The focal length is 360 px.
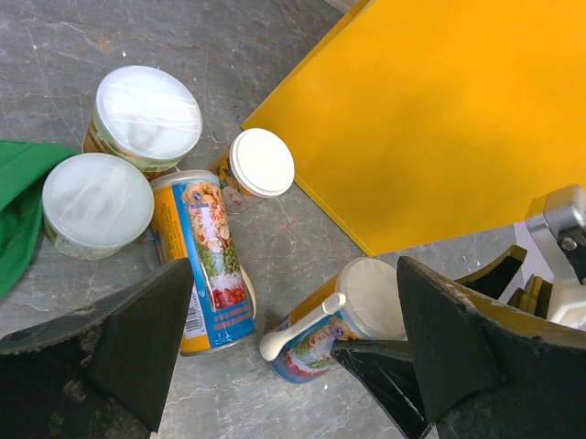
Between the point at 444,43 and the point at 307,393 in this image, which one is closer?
the point at 444,43

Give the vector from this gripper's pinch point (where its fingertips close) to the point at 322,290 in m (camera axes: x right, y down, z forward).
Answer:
(0.021, 0.037, 0.131)

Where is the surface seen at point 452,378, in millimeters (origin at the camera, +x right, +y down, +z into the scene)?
(41, 42, 94)

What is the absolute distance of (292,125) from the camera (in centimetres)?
37.4

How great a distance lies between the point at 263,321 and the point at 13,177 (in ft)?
0.794

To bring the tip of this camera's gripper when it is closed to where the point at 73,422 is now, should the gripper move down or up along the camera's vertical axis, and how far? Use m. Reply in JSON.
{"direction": "down", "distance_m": 0.023}

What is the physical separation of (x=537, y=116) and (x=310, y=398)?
0.333 m

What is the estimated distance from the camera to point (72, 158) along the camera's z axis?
23.7 cm

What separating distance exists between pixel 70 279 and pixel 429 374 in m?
0.274

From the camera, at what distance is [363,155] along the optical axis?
36.1 cm

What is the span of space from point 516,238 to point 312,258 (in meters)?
0.600

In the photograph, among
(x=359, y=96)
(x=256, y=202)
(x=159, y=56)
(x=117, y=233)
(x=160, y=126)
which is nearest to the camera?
(x=117, y=233)

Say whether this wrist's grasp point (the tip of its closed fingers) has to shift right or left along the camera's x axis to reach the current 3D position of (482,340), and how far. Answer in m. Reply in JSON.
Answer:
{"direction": "right", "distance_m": 0.043}

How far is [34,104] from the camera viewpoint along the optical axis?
11.50 inches

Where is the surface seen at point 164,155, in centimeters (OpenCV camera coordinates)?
(-9.9, -4.7, 26.2)

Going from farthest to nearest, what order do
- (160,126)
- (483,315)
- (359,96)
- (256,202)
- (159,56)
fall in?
(159,56) → (256,202) → (359,96) → (160,126) → (483,315)

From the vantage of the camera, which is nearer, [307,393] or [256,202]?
[256,202]

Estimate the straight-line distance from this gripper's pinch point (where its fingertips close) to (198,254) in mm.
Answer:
149

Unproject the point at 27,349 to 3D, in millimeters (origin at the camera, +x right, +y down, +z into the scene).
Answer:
(-48, 23, 63)

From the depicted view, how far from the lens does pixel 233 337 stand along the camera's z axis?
27.7cm

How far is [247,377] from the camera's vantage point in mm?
342

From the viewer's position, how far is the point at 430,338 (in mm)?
109

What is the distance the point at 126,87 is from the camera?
25.4 centimetres

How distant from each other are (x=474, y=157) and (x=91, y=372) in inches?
12.43

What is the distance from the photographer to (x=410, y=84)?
0.938 feet

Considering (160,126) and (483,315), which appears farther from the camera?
(160,126)

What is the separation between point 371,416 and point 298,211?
25.8 cm
